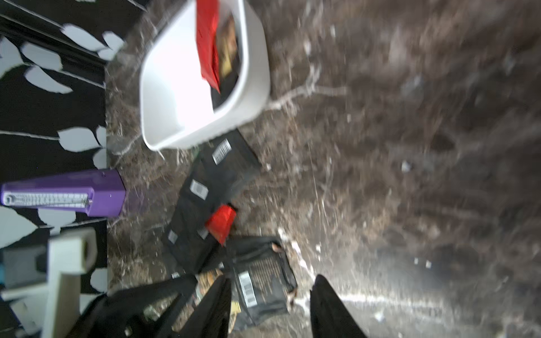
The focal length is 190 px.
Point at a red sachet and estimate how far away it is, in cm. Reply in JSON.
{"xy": [218, 223], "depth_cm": 28.7}
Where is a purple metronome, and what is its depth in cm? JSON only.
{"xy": [89, 191], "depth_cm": 47.4}
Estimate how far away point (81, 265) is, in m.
0.154
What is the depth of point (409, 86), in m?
0.170
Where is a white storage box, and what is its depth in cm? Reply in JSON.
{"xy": [181, 121], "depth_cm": 37.0}
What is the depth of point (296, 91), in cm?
23.5
